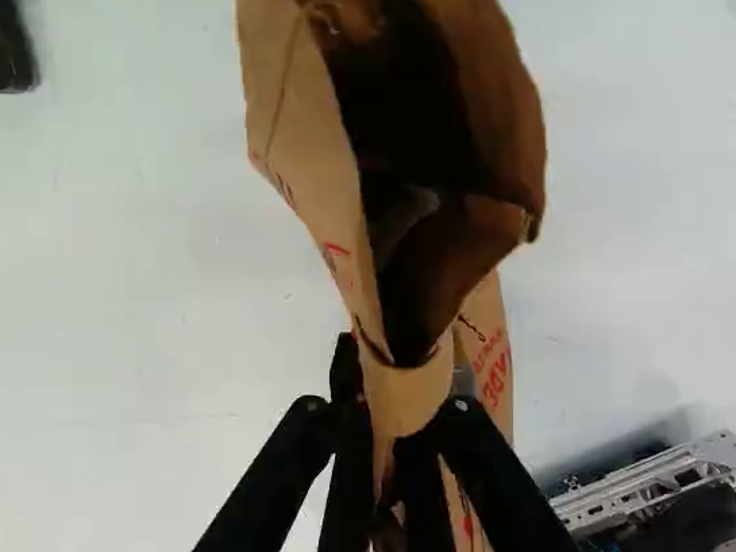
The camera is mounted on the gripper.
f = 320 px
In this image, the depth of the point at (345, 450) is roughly eleven centimetres.
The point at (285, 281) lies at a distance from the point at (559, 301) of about thirty-seven centimetres.
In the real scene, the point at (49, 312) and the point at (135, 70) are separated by thirty-eight centimetres, point to point.
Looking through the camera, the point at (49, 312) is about fifty centimetres away.
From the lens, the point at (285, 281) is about forty-five centimetres away.
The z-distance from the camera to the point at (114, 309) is forty-nine centimetres.
